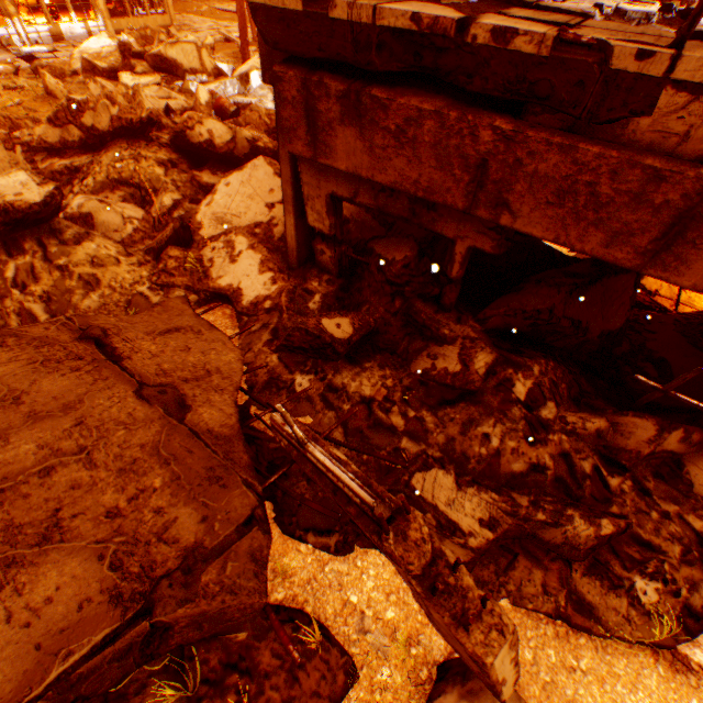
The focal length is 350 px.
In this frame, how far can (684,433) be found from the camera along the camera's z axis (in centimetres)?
325

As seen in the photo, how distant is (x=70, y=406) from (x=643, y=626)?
438cm

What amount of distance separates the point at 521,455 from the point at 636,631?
142 cm

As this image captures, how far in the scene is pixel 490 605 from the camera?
158 cm

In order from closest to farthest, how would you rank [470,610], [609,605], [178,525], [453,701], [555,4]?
1. [470,610]
2. [178,525]
3. [453,701]
4. [609,605]
5. [555,4]

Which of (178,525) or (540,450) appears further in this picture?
(540,450)

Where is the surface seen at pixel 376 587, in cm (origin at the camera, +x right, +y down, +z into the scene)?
(20, 189, 281)

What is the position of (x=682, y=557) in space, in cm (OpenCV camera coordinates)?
(268, 167, 285)

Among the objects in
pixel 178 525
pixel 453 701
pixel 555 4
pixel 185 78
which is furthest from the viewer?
pixel 185 78

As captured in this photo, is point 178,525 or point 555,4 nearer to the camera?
point 178,525

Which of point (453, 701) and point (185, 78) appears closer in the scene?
point (453, 701)

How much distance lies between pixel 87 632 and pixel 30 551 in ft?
1.52

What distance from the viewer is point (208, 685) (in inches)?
89.6

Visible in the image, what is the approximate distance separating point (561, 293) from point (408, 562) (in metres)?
3.11

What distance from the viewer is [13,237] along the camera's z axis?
4219 mm

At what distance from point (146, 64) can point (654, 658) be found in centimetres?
1727

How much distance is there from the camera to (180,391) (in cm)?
264

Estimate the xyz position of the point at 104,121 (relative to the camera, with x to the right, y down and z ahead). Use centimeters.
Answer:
(-446, -416, 636)

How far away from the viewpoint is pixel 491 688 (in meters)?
1.80

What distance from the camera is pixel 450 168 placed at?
259 centimetres

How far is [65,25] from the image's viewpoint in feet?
66.8

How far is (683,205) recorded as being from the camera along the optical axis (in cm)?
201

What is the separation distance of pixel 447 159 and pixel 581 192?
91 centimetres
